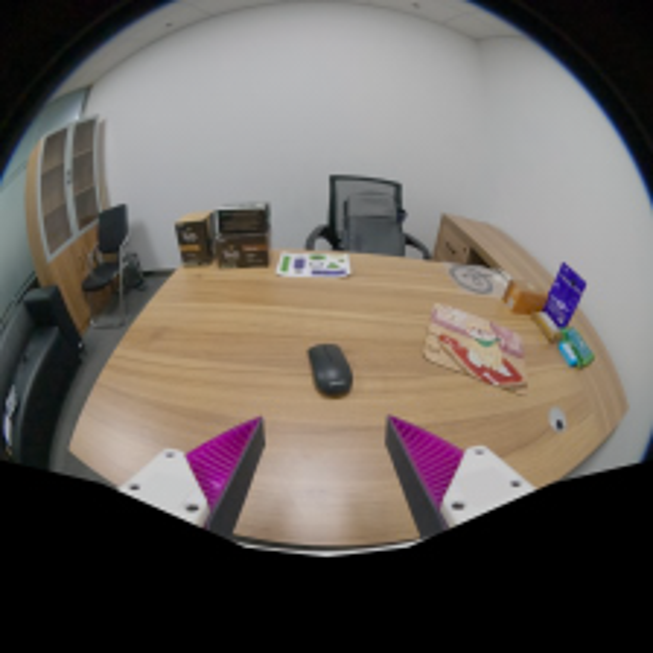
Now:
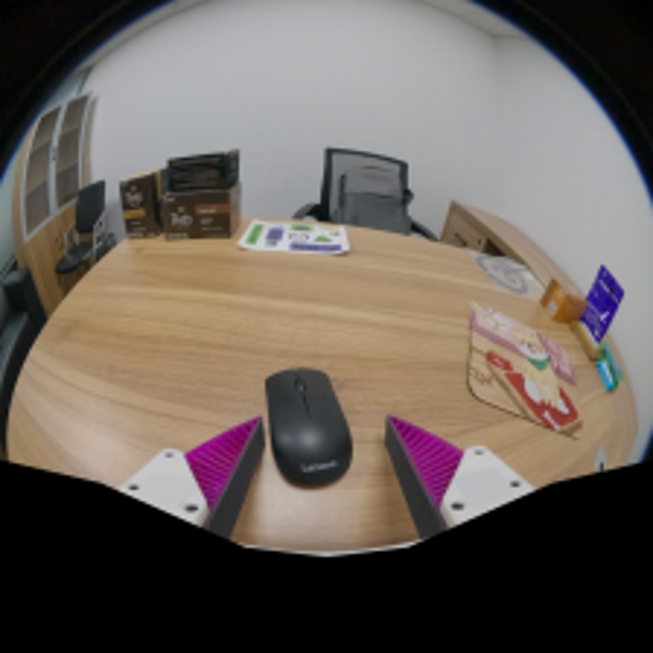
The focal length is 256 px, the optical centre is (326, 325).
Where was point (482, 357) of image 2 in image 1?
[435, 337]
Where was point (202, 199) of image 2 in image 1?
[247, 240]
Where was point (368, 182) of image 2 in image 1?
[367, 205]
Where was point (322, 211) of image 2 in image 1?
[330, 232]
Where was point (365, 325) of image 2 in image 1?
[360, 321]
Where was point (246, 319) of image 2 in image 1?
[291, 320]
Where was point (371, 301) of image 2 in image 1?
[364, 307]
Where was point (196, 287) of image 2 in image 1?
[255, 302]
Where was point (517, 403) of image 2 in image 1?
[459, 365]
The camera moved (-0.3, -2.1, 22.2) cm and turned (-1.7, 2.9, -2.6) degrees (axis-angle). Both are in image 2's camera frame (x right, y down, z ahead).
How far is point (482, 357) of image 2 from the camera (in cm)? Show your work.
Same point in image 1: (435, 337)
Lens distortion: too large to triangulate
Estimated depth ≈ 28.7 cm
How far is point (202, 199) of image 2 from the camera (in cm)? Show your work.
Same point in image 1: (247, 240)
Lens distortion: too large to triangulate
Estimated depth ≈ 38.1 cm
